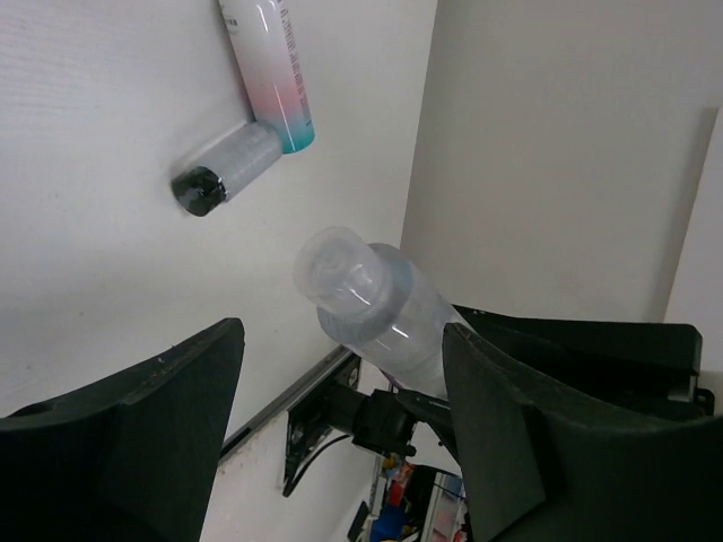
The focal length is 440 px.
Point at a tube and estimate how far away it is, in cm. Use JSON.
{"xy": [257, 23], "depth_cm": 29.1}
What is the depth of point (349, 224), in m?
0.579
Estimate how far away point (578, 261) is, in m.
0.746
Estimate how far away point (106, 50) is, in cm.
24.0
